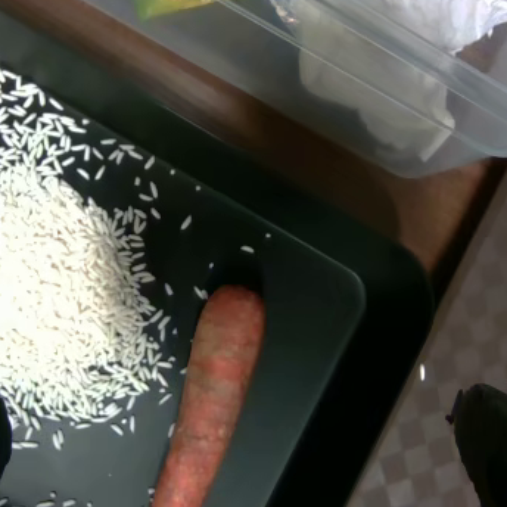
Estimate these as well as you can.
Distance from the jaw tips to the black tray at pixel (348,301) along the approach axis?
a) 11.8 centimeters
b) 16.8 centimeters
a
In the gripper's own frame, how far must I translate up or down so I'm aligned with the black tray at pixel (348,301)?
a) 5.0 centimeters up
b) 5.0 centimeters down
b
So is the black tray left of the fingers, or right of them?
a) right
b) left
a
